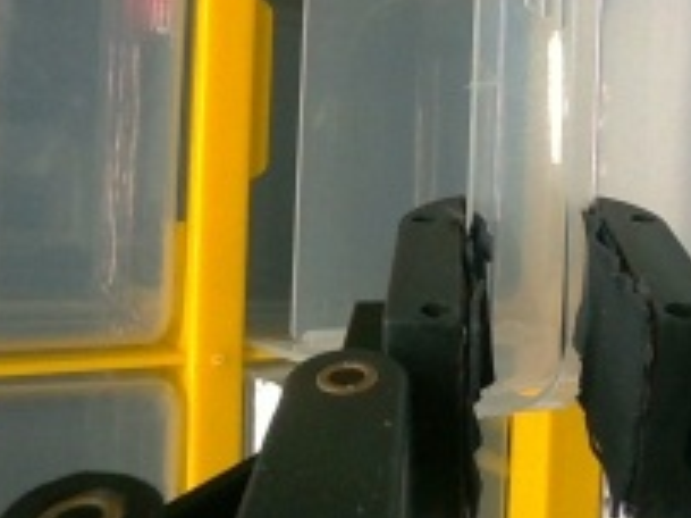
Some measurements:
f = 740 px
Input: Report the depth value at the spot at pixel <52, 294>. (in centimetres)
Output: 15.5 centimetres
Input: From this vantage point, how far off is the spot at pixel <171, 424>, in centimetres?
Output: 16.4 centimetres
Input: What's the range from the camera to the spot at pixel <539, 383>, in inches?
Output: 3.9 inches
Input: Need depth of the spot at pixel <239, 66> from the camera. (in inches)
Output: 6.5 inches
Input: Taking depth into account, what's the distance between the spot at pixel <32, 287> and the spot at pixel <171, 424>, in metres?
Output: 0.039 metres
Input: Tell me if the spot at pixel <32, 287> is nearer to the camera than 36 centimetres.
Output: yes
